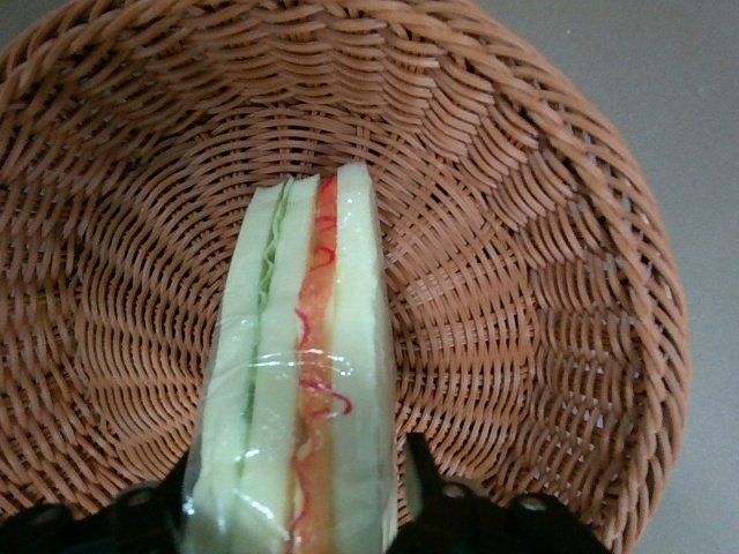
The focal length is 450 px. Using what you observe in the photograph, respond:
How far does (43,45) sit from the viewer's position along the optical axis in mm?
143

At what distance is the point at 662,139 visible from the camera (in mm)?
187

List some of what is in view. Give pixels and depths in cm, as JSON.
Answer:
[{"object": "sandwich", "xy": [301, 391], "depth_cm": 11.9}]

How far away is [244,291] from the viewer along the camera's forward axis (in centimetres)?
14.2

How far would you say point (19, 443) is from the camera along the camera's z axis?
0.202 meters

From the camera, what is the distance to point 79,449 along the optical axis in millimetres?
217

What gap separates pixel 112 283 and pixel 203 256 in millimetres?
45

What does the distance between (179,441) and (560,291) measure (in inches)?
7.44

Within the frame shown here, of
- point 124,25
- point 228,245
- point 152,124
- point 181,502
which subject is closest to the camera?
point 181,502

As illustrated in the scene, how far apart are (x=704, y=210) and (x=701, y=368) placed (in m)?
0.072

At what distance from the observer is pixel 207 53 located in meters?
0.156

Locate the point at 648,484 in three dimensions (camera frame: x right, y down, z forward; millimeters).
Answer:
(99, 72, 159)

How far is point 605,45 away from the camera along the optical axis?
0.596ft

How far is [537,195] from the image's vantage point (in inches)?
6.31

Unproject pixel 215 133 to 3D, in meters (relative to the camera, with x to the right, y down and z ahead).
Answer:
(-0.066, -0.062, 0.186)

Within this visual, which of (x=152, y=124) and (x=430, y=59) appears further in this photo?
(x=152, y=124)

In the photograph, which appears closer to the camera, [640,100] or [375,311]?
[375,311]

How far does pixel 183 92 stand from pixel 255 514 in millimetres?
150
